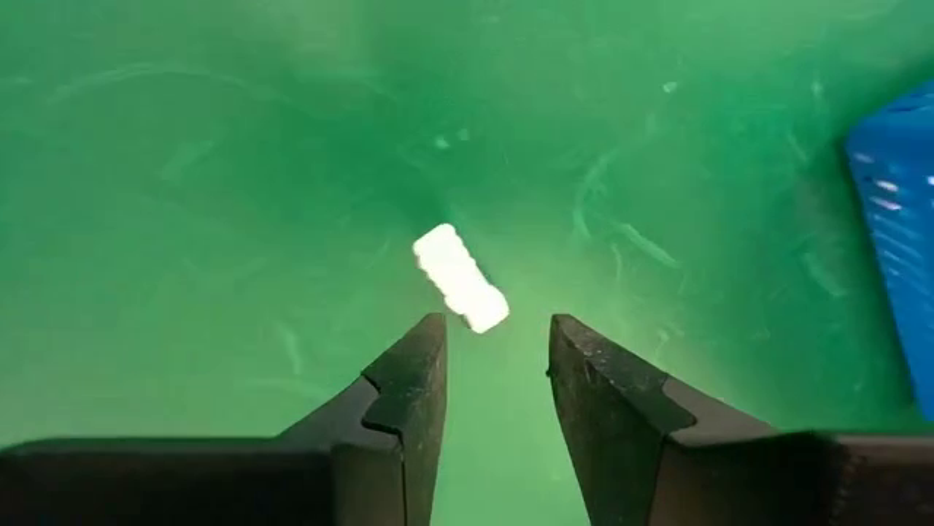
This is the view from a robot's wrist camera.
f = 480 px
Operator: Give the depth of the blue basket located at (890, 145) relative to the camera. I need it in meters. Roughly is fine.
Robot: 0.12 metres
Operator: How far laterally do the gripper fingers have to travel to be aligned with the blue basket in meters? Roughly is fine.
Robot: Right 0.10 metres
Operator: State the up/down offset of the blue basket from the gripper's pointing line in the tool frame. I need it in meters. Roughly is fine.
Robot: Up 0.04 metres
